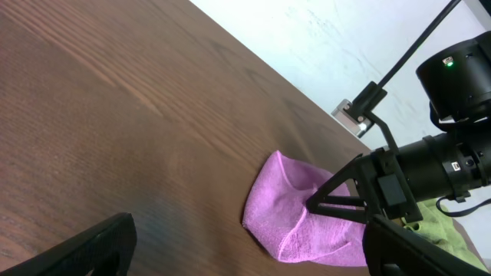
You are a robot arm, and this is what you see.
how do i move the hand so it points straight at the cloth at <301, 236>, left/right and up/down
61 millimeters to the right, 149 millimeters down.

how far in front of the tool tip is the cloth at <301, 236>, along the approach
131 millimeters.

